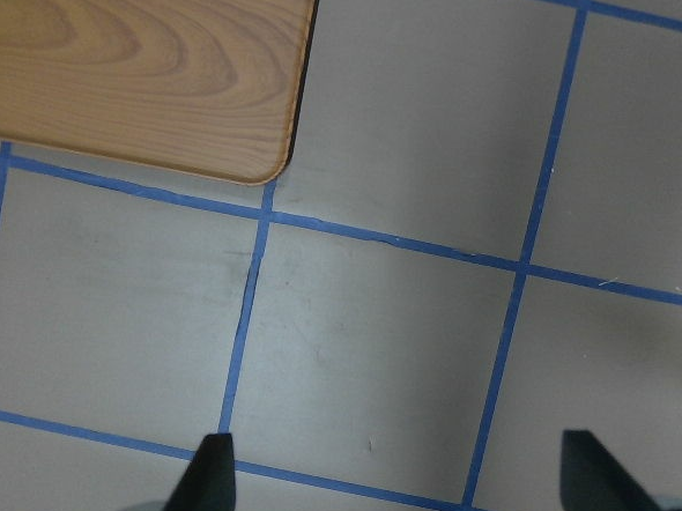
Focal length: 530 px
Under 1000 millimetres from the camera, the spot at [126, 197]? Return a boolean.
True

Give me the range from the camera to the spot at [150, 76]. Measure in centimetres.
Approximately 47.6 centimetres

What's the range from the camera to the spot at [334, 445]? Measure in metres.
Approximately 0.506 metres

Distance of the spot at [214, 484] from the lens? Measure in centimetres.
Approximately 12.7 centimetres

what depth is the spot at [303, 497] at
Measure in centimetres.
Approximately 51.1 centimetres

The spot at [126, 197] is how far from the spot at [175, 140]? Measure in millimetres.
Approximately 68 millimetres

